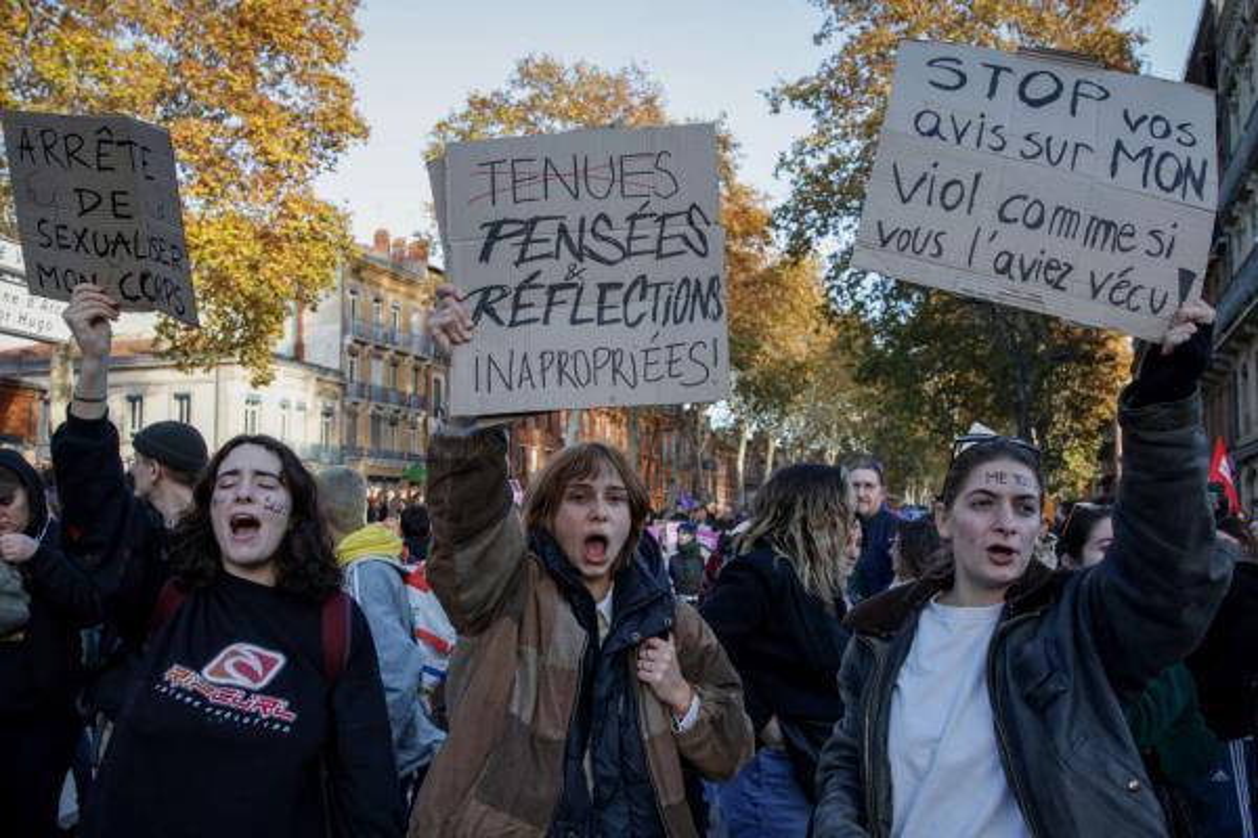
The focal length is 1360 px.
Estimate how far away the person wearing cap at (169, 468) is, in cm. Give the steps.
Edge pixels: (169, 420), (169, 529)
True size ≈ 37.3 cm
Size in the image = 529 − 420 = 109 px
Depth = focal length × true size ÷ size in the image = 1360 × 37.3 ÷ 109 = 465.4 cm
